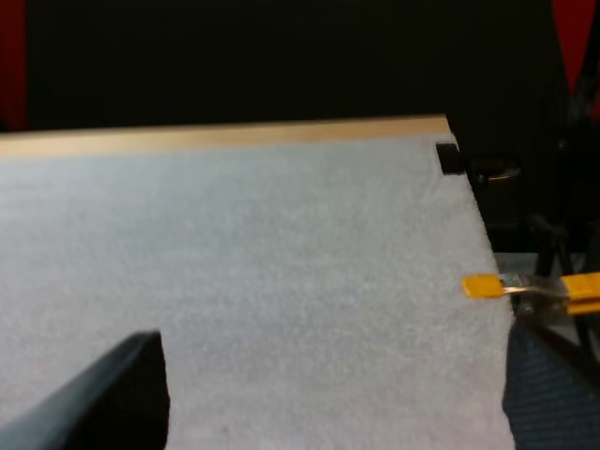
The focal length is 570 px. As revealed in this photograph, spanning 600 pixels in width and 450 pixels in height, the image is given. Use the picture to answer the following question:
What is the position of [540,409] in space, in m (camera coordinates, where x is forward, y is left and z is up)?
(0.099, -0.040, -0.030)

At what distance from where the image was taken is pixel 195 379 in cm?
48.0

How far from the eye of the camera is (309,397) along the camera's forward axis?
46.2 cm

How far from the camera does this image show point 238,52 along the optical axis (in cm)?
97.0

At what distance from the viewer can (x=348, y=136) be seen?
713 mm

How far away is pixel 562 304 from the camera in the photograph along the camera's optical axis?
1.834 feet

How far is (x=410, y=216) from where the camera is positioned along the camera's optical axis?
607 mm

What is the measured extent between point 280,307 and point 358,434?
5.58 inches

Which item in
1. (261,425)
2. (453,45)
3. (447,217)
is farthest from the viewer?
(453,45)

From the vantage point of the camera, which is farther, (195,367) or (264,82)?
(264,82)

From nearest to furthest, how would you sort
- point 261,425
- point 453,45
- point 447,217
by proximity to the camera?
point 261,425, point 447,217, point 453,45

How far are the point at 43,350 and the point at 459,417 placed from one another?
357 millimetres

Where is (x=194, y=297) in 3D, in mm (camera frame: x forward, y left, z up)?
(545, 107, -61)

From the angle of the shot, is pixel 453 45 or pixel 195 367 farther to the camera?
pixel 453 45

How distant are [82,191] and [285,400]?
36.0cm

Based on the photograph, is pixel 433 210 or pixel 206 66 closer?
pixel 433 210

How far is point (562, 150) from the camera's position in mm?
918

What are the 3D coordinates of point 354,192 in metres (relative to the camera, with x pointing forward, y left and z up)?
(0.638, -0.054, 0.046)

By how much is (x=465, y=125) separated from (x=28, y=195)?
0.70m

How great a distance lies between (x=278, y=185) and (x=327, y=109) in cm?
37.6

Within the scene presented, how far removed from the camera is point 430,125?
724 mm

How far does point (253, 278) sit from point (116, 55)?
60.0cm

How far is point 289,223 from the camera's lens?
609mm
